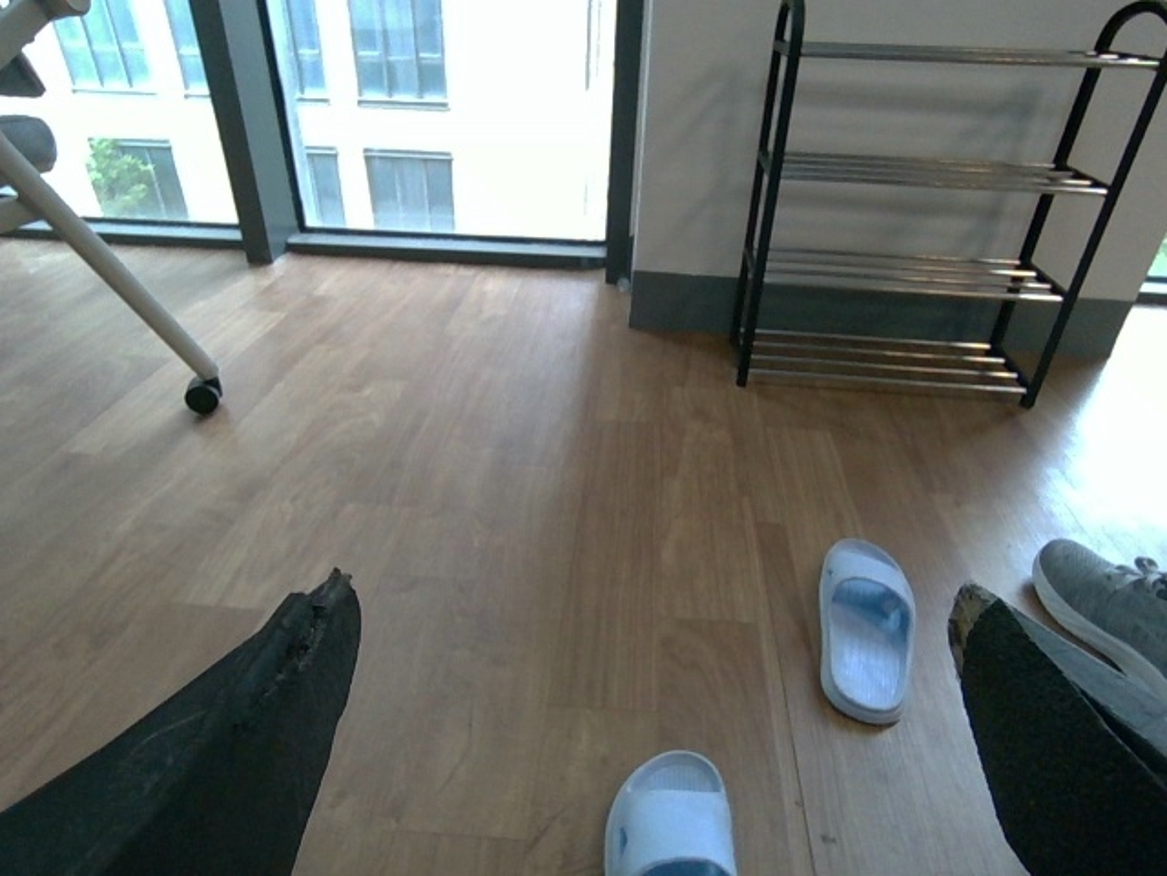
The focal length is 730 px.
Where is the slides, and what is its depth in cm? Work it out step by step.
Pixel: (865, 626)
Endpoints: (821, 632), (914, 632)
Apparent span = 914 - 821 = 93 px
True span ≈ 9.1 cm
Depth = focal length · true span / apparent span = 730 · 9.1 / 93 = 71.4 cm
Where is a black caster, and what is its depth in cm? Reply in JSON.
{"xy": [201, 393], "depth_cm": 115.0}
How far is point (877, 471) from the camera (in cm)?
101.0
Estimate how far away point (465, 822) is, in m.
0.59
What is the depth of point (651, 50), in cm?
119.1
